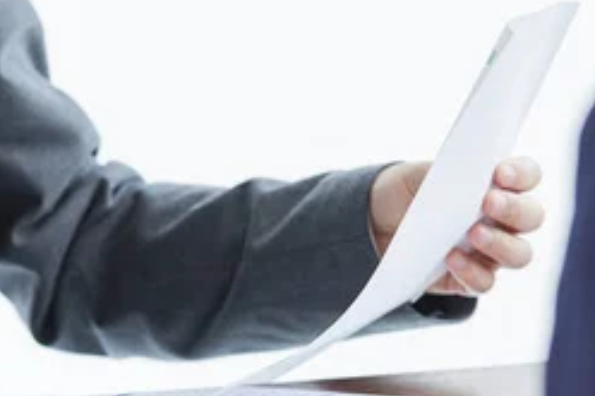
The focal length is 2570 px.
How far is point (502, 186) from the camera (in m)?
1.295
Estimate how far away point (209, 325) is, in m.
1.500
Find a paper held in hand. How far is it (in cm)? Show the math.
Position in the image: (449, 181)
Opposite edges: (267, 382), (574, 3)
Size in the image = sqrt((574 - 267)^2 + (382 - 3)^2) = 488 px
Physical size: about 23.3 cm
Depth = focal length * physical size / size in the image = 2570 * 23.3 / 488 = 122.7 cm
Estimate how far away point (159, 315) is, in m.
1.528
